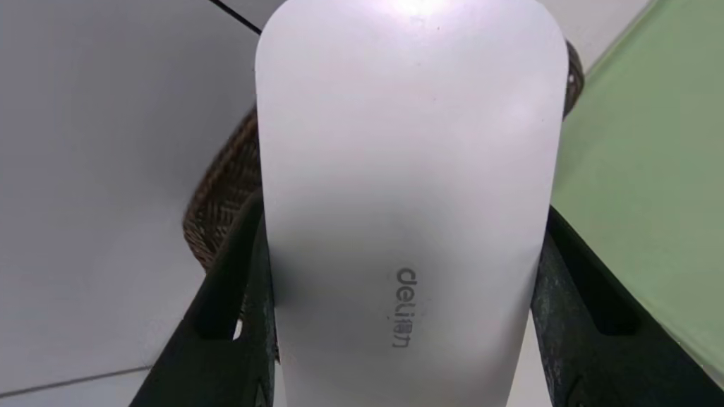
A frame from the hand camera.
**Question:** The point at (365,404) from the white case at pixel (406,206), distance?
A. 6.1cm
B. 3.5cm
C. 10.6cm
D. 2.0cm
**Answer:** A

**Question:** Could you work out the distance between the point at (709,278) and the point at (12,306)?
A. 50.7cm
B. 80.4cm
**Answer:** A

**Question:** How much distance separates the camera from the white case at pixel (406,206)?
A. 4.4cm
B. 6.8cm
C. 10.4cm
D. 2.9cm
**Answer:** C

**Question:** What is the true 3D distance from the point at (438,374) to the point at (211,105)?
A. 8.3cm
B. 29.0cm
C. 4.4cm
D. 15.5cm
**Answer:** B

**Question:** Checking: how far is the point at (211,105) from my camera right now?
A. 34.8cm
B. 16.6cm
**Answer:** A

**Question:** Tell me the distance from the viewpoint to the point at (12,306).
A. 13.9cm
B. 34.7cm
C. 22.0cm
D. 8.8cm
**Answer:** B

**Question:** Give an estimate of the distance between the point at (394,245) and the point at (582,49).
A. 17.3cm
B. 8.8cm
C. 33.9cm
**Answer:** C

